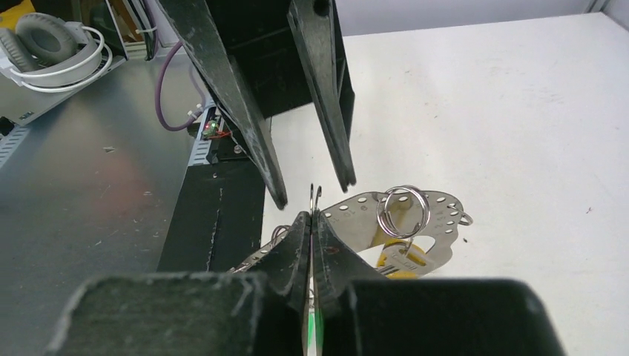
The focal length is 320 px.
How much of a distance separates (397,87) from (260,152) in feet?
1.595

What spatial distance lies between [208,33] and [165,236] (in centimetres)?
34.2

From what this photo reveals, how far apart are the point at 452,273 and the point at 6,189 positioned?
0.663 m

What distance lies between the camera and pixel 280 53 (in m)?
0.180

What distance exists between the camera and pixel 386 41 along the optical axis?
0.675 m

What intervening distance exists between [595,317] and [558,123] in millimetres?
293

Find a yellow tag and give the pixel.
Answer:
(392, 248)

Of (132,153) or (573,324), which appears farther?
(132,153)

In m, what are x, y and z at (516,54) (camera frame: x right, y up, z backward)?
(0.382, 0.240, -0.602)

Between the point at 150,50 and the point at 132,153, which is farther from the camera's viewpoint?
the point at 150,50

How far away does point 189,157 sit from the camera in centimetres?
50.9

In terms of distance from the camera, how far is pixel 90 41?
650 mm

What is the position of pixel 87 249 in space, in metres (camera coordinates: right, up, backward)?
(-0.299, -0.090, -0.417)

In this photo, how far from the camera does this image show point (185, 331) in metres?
0.030

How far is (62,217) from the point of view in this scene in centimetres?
45.5

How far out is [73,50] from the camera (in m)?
0.701

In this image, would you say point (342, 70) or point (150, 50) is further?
point (150, 50)

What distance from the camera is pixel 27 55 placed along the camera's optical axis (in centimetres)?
64.1
